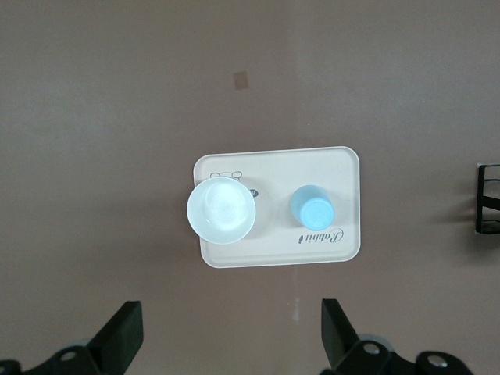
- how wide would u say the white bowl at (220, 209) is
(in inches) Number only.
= 4.7
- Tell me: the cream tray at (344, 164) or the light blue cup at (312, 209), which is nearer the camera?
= light blue cup
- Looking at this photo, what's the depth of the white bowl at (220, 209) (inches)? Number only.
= 22.2
